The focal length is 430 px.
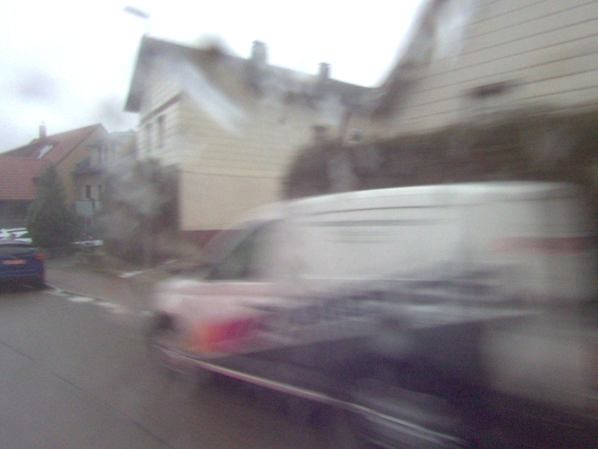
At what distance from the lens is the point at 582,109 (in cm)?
499

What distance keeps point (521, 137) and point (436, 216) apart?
352cm

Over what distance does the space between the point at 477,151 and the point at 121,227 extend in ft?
40.5

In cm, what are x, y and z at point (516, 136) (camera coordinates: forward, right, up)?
(542, 283, 111)

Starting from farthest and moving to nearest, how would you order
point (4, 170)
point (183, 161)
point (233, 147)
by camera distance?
point (4, 170) > point (233, 147) > point (183, 161)

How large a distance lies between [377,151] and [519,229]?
5.05 metres

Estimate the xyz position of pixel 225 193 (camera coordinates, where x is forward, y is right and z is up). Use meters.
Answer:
(16.07, -2.69, 1.11)

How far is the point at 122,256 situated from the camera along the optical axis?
49.5 ft

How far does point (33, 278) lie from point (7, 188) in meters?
29.8

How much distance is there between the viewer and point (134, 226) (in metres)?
14.2

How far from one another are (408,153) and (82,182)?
38633mm

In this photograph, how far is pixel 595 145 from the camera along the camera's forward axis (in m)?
4.67

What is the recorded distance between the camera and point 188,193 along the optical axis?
15361 millimetres

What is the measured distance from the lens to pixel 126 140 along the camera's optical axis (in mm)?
31945

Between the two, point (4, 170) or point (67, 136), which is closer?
point (4, 170)

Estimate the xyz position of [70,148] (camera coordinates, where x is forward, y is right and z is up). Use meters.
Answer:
(41.16, -21.30, 6.94)

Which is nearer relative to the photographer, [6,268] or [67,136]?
[6,268]

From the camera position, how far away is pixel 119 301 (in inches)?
405

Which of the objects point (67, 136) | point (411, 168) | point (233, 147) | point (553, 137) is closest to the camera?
point (553, 137)

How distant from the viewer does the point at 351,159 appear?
7.78m

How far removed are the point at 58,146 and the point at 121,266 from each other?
112 ft

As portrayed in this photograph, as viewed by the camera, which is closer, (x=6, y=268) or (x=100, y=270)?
(x=6, y=268)

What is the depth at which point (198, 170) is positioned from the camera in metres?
15.7
